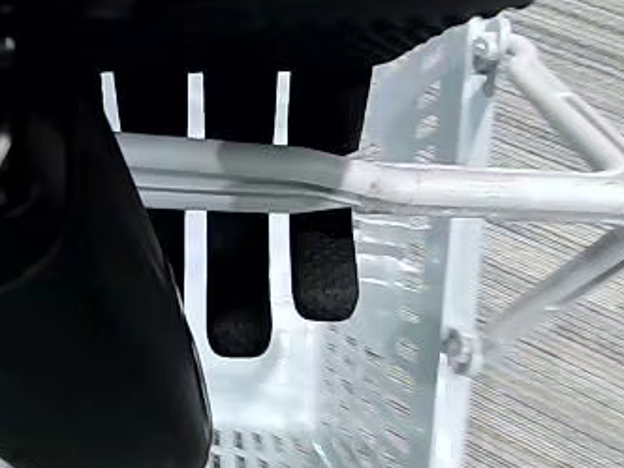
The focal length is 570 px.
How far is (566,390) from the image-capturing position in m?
0.63

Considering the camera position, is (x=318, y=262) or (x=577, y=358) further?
(x=577, y=358)

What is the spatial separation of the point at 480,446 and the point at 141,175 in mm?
576

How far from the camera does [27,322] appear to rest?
0.177ft

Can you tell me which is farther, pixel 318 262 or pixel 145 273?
pixel 318 262

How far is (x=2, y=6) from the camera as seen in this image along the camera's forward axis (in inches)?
1.91

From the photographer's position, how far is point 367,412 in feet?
1.13

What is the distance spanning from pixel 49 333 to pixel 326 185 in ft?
0.23

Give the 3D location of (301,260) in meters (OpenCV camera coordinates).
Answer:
(-0.003, 0.006, 0.134)

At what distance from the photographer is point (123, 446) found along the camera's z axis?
7.3 centimetres

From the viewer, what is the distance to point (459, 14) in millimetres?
71

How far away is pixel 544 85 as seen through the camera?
0.783ft

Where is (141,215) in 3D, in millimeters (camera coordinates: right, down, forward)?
(-21, -2, 69)

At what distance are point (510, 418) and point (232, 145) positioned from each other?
57.9 centimetres

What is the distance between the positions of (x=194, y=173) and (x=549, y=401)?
1.971 feet

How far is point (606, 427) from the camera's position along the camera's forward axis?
0.62 m

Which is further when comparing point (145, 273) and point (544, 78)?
point (544, 78)
